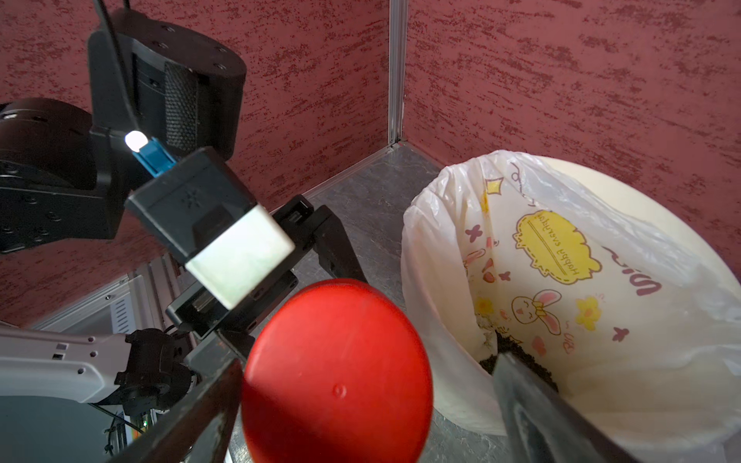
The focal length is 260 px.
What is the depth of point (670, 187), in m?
0.41
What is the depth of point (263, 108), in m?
0.58
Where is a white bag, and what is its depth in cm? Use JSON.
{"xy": [523, 259], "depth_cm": 34.0}
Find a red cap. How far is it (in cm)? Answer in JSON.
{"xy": [338, 391], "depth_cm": 8.4}
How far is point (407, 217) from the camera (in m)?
0.26
